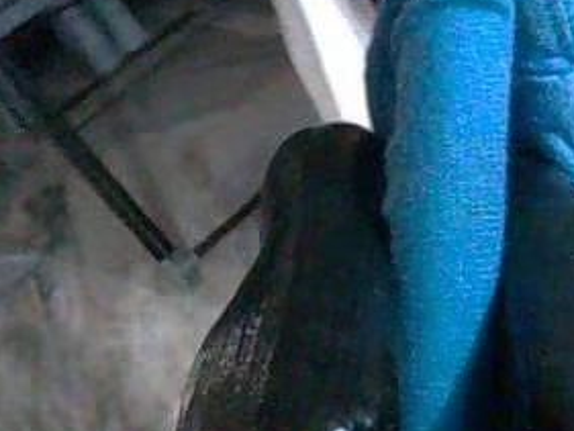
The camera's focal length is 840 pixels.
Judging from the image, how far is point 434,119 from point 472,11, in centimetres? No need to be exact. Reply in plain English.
The segment joining point 434,119 and point 472,11 has a length of 1 cm.
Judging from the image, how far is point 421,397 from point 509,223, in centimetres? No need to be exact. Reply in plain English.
The segment joining point 421,397 and point 509,223 has a length of 2 cm.
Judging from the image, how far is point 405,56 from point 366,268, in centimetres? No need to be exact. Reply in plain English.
The segment joining point 405,56 and point 366,268 has a length of 2 cm.
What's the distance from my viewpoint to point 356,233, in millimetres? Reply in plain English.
The camera is separated from point 356,233 by 69 mm.
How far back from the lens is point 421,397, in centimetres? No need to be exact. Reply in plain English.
The estimated depth of point 421,397 from the camera is 6 cm.
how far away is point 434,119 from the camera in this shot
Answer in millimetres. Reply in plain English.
The camera sees point 434,119 at a depth of 68 mm.
